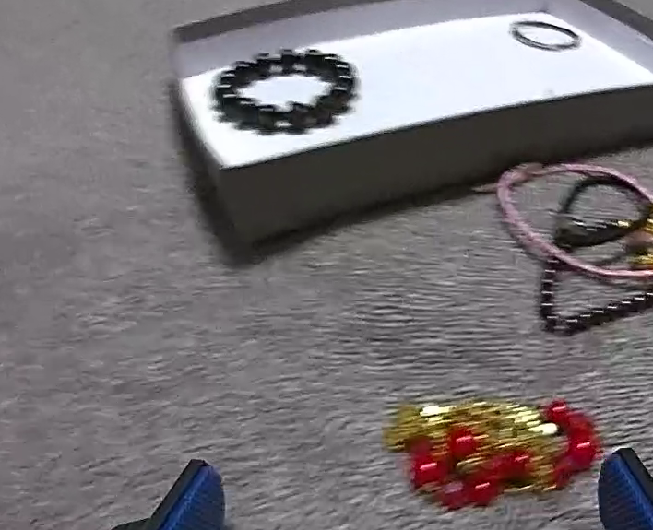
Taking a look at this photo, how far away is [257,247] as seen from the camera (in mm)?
220

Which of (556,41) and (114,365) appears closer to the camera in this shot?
(114,365)

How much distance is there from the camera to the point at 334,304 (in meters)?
0.19

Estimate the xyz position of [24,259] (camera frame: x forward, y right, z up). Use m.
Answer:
(0.228, -0.135, 0.005)

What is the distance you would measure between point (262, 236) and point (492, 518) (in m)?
0.13

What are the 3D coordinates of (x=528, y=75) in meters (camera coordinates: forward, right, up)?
(0.316, 0.118, 0.118)

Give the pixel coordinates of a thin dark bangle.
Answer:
(546, 35)

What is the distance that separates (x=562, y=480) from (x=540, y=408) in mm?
24

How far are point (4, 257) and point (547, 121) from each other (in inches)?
9.73

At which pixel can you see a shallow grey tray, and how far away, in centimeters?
(469, 150), 22.3 centimeters

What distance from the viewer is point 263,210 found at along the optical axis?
208 millimetres

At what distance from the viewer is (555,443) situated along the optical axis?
13.7cm

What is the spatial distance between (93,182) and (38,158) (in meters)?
0.06

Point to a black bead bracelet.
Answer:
[285, 92]

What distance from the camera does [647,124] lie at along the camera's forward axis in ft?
0.82

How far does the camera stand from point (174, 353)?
0.18 m

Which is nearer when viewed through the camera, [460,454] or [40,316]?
[460,454]

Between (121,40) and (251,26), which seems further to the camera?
(121,40)

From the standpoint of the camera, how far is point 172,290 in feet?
0.68

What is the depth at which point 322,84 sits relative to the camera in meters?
0.32
